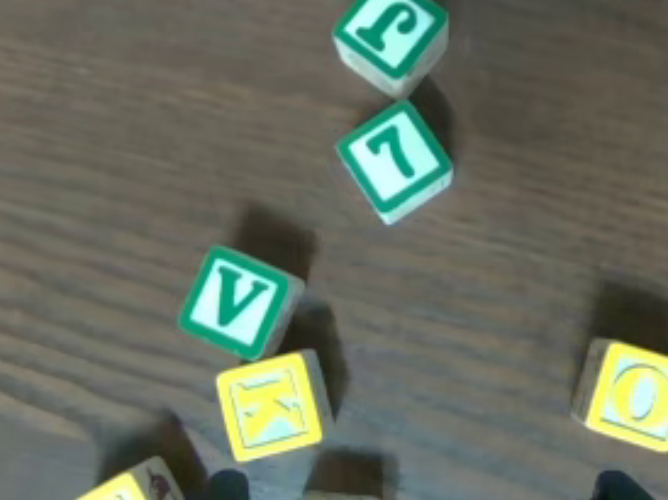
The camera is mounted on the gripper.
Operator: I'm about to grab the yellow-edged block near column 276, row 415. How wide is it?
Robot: 0.033 m
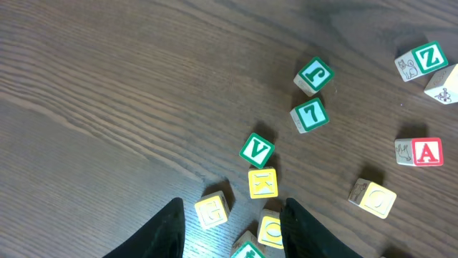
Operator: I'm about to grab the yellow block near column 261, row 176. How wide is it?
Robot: 0.030 m
